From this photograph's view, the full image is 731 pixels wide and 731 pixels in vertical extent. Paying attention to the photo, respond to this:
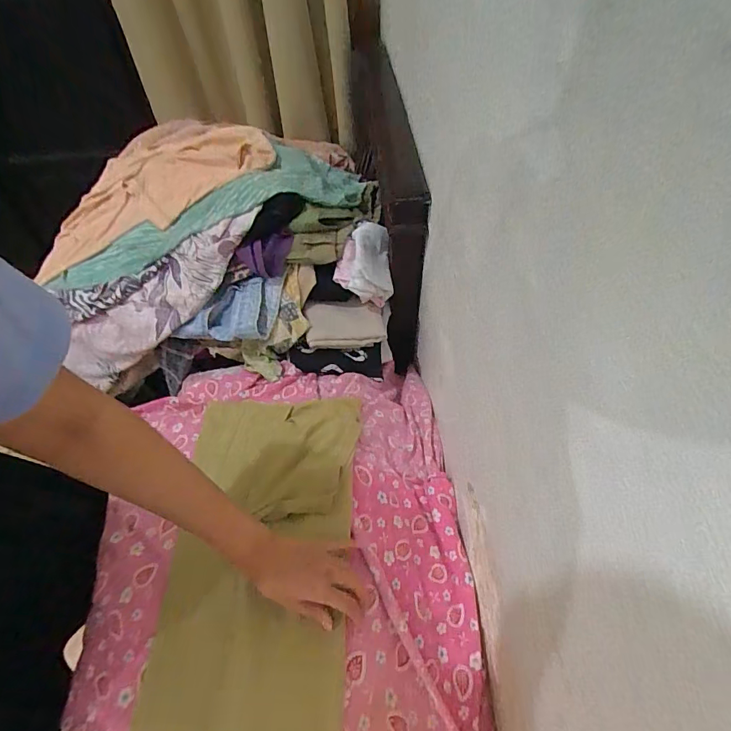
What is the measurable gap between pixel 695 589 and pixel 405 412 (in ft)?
2.028

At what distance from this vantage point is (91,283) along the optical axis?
776 millimetres

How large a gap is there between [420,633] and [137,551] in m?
0.364

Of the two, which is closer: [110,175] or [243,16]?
[110,175]

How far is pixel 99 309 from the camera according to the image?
77.4 cm

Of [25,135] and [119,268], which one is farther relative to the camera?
[25,135]

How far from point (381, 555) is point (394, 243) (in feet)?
1.616

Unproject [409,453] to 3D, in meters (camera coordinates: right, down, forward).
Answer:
(0.072, 0.144, 0.715)

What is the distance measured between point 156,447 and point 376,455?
34.1cm

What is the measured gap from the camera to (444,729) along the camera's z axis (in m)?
0.460

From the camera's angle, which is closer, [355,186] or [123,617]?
[123,617]

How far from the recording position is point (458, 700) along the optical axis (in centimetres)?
49.1

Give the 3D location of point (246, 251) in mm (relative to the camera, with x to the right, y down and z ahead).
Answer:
(-198, -188, 738)

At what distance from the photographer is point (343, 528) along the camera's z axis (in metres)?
0.537

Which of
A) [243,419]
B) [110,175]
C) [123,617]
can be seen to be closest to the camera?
[123,617]

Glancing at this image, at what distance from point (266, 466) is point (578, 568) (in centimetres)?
40.1

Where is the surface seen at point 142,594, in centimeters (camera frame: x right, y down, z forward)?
(-26.5, 27.2, 52.3)

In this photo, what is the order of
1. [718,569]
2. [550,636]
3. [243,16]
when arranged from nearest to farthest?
[718,569] < [550,636] < [243,16]

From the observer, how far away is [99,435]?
35.7cm

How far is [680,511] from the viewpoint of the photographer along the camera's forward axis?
0.172 m

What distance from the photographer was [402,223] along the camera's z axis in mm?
708

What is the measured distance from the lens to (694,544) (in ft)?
0.538

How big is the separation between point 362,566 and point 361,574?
1.1cm
